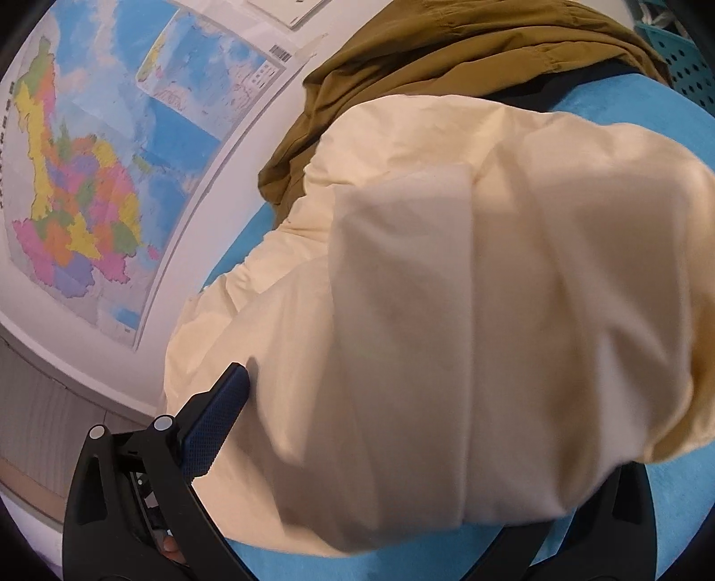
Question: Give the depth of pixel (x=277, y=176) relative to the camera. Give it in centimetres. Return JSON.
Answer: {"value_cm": 24.4}

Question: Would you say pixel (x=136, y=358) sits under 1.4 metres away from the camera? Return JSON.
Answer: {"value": true}

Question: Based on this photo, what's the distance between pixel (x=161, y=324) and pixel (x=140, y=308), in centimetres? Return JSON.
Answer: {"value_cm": 7.2}

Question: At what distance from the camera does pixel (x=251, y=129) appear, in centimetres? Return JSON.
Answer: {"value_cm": 27.7}

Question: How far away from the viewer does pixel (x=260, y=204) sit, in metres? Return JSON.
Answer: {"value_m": 0.364}

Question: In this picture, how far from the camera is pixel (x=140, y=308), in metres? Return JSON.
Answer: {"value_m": 0.484}

